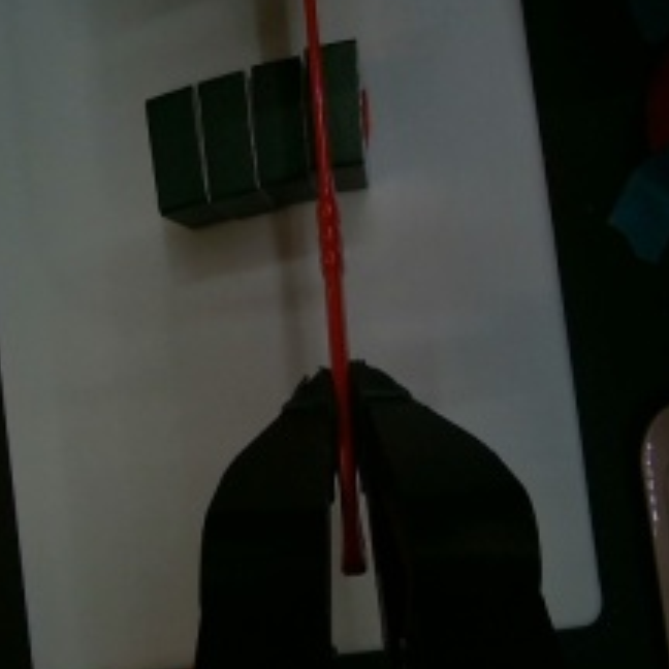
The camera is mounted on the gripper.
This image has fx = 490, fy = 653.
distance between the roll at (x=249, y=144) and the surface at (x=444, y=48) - 9 centimeters
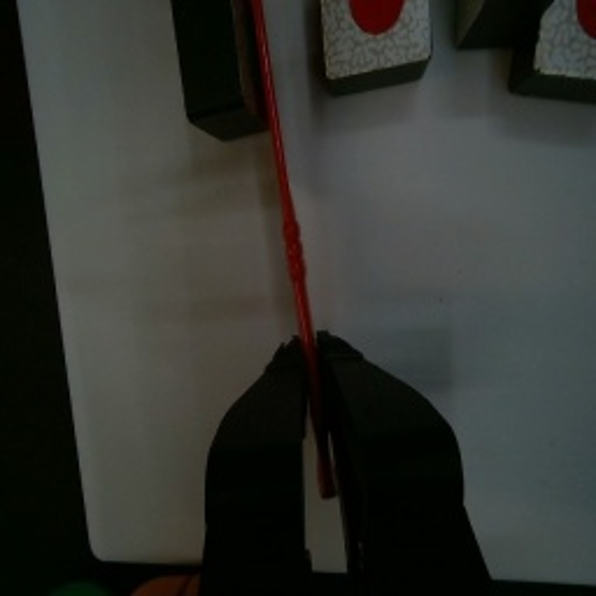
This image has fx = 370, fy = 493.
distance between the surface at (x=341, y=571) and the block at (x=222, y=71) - 15 centimeters
